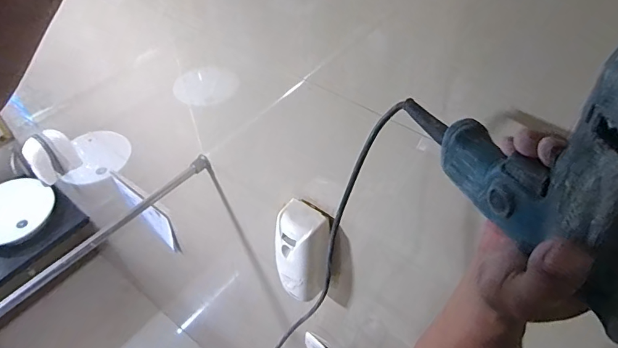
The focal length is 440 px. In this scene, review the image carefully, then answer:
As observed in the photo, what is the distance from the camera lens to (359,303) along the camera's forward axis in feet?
5.81

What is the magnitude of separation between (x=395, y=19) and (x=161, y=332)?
224.2cm

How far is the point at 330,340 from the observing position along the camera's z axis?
1797 millimetres

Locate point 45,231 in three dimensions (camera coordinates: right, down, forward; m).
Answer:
(-1.342, 0.295, 2.217)

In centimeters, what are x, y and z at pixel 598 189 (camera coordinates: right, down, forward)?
(12.0, 0.7, 18.3)

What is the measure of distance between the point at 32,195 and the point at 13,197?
0.09 m

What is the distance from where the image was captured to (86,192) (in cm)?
218.1

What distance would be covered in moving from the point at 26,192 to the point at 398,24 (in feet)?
6.91

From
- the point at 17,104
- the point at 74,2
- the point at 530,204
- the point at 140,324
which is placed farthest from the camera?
the point at 140,324

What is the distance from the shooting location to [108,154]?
255.1 centimetres

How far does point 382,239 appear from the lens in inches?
63.86

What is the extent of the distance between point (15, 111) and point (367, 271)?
6.000ft

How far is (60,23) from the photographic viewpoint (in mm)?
2396

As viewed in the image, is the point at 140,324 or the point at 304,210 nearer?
the point at 304,210

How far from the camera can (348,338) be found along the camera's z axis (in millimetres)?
1822

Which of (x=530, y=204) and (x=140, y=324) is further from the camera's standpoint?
(x=140, y=324)

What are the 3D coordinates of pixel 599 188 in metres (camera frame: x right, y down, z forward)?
(0.120, 0.006, 0.183)

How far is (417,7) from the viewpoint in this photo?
114.5cm

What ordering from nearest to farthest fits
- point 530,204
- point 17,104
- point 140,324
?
point 530,204
point 17,104
point 140,324

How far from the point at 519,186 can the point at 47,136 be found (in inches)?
81.23

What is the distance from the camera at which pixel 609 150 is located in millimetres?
174

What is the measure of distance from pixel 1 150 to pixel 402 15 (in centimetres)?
210.3
